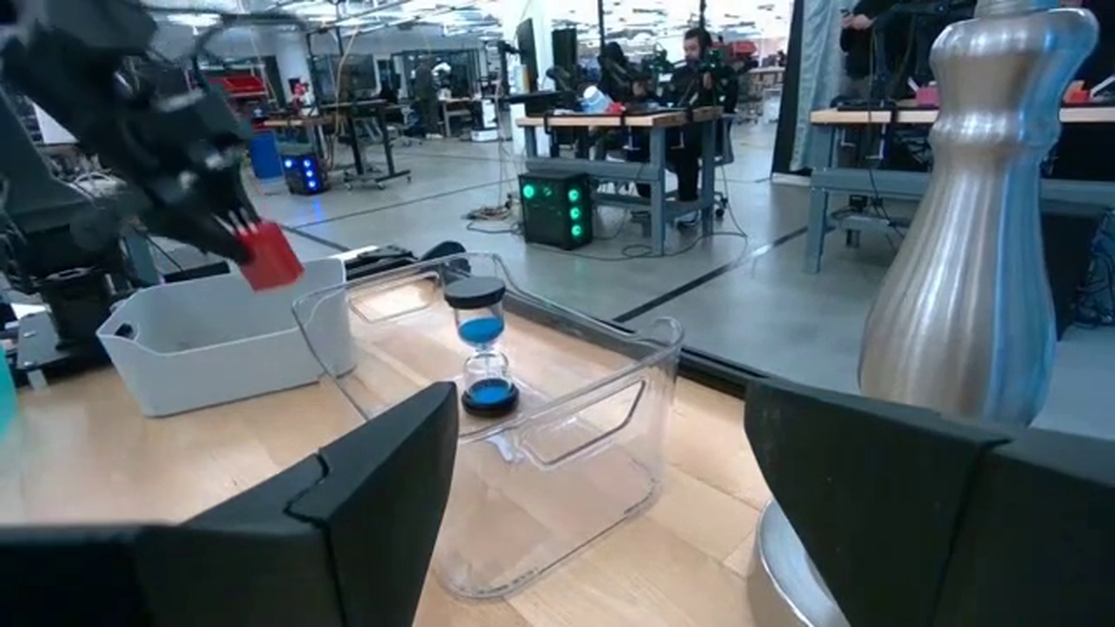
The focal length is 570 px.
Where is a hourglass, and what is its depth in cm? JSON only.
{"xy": [479, 340], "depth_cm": 42.4}
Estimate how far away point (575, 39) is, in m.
3.533
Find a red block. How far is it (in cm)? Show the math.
Pixel: (270, 256)
Edge pixels: (257, 224), (278, 287)
Size in the image = √((278 − 257)² + (287 − 224)²) = 66 px
Real size ≈ 5.8 cm
Depth = focal length × real size ÷ size in the image = 570 × 5.8 ÷ 66 = 50.1 cm
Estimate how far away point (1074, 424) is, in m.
1.701
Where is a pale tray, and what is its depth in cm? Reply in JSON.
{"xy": [220, 349], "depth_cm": 48.4}
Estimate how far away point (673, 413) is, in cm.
43.0
